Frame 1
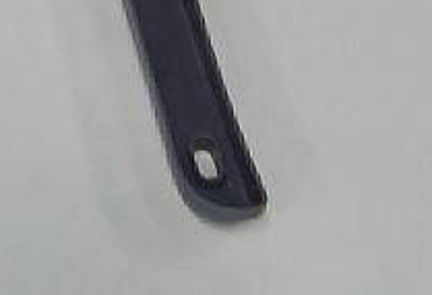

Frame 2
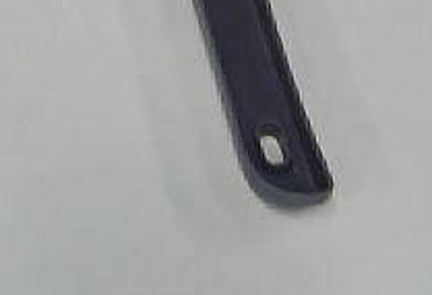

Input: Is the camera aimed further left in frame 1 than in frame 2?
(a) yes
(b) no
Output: b
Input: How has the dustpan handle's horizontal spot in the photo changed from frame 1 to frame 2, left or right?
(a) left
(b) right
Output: b
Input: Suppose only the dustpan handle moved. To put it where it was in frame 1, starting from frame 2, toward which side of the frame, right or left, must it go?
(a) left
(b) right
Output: a
